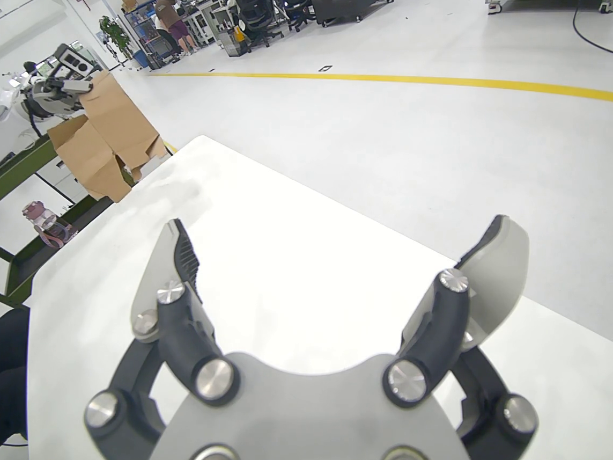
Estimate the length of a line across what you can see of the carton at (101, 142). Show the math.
Physical span ≈ 15.8 cm
Edge pixels: (69, 169), (141, 111)
Span in pixels = √((141 - 69)² + (169 - 111)²) = 92 px
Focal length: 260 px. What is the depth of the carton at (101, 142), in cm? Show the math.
Distance = focal length · physical span / span in pixels = 260 · 15.8 / 92 = 44.7 cm
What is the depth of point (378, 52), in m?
2.32
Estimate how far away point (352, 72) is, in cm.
218.5
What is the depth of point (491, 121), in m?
1.31
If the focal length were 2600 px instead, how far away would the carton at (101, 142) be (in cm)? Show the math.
Distance = focal length · physical span / span in pixels = 2600 · 15.8 / 92 = 446.5 cm
